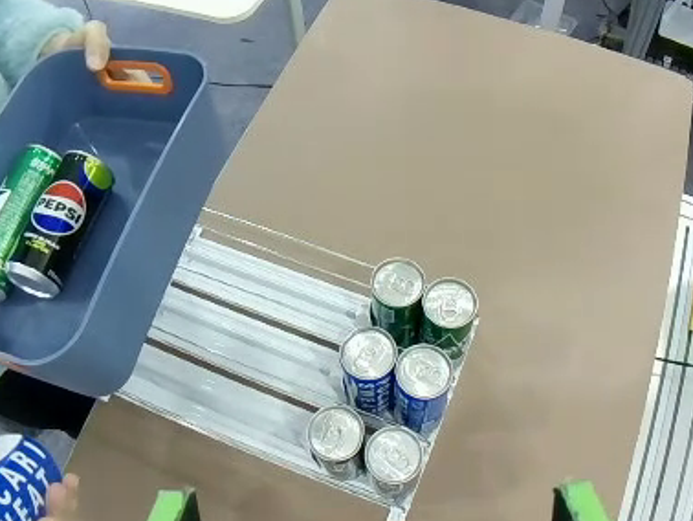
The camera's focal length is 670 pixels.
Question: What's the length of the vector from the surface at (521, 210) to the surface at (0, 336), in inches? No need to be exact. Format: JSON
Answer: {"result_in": 24}

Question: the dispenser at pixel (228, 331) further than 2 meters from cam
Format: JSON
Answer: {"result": false}

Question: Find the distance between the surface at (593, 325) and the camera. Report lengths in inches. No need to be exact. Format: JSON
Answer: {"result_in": 29}

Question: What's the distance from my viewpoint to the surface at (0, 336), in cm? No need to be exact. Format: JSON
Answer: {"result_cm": 52}

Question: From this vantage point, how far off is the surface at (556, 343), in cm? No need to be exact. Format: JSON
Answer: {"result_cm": 73}

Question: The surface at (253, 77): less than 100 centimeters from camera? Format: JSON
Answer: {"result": false}

